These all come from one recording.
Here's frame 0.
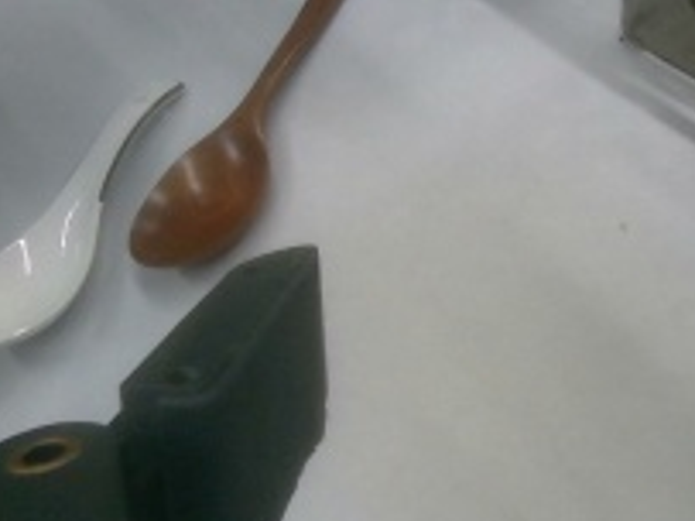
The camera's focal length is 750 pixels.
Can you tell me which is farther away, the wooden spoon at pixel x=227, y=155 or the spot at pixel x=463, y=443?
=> The wooden spoon at pixel x=227, y=155
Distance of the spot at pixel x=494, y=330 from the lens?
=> 22.7cm
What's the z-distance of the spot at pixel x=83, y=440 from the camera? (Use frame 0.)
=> 7.2cm
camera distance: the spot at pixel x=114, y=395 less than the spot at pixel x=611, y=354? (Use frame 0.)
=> No
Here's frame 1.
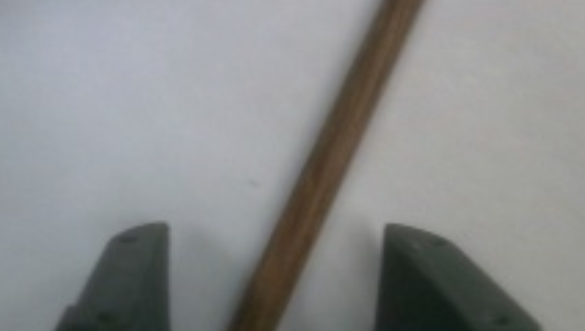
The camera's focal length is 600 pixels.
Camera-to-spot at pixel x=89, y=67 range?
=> 11.1cm
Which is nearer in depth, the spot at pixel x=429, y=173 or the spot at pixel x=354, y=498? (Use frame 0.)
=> The spot at pixel x=354, y=498
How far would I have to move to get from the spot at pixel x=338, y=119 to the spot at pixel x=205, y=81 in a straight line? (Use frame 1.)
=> 2.5cm
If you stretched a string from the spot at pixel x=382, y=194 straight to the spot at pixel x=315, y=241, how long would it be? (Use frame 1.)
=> 1.5cm
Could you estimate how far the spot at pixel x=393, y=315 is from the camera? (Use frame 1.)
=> 8.8cm
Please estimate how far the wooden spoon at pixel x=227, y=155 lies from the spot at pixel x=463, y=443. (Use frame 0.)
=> 13.4cm
